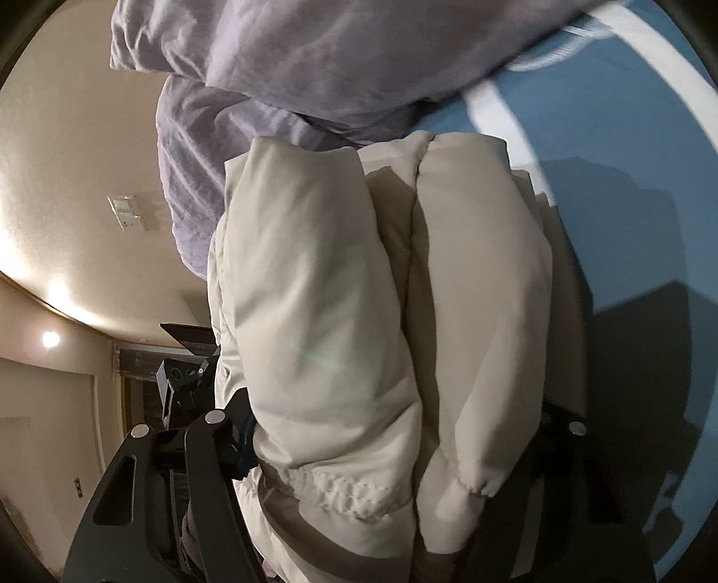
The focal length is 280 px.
true distance pixel (441, 257) to pixel (496, 272)	1.6 cm
line length pixel (561, 283) to pixel (490, 126)	11.3 cm
estimated 3D distance, pixel (272, 478) to pixel (538, 163)	18.6 cm
pixel (441, 257) distance from lens	7.4 cm
pixel (490, 126) distance to camera	14.5 cm
pixel (393, 521) z distance from camera	5.8 cm
pixel (272, 478) z distance from camera	7.3 cm
